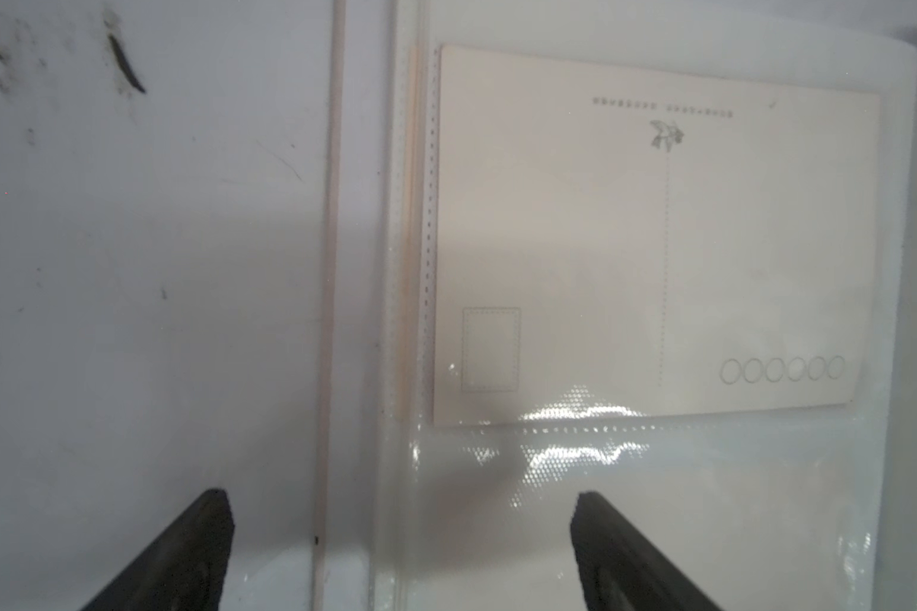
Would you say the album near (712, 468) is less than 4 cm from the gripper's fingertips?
No.
